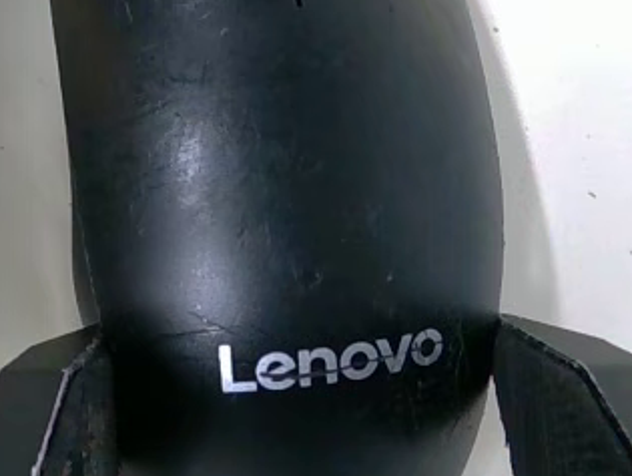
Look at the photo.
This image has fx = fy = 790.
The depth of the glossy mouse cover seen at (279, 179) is 8.7 cm.
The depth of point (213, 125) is 8.9 cm.
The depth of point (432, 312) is 9.1 cm.
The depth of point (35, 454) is 6.2 cm.
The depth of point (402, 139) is 9.4 cm.
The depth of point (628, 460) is 6.7 cm.
